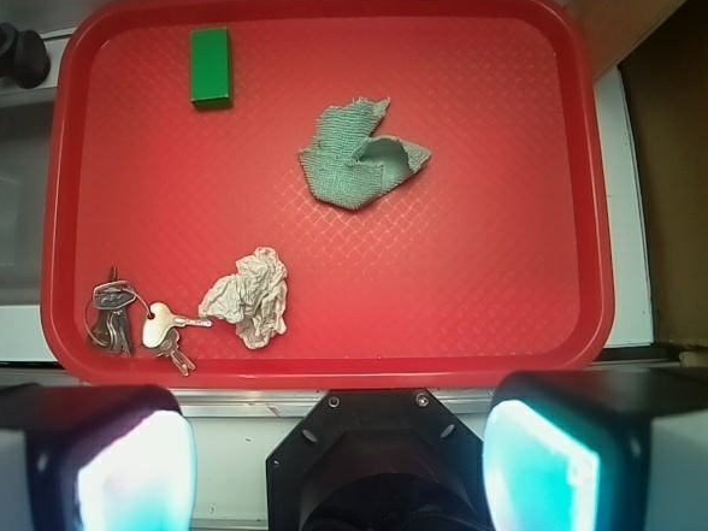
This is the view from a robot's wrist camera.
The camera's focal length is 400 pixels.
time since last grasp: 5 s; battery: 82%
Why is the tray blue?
It isn't blue; it's red.
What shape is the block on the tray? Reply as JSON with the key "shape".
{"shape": "rectangular"}
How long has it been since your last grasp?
It has been 5 seconds since my last grasp.
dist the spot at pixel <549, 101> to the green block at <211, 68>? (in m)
~0.275 meters
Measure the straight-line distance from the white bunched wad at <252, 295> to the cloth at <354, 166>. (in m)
~0.122 meters
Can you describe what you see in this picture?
A red tray holds a green block, a folded pale green cloth, a crumpled whitish wad and some metal keys, with parts of my gripper visible at the bottom.
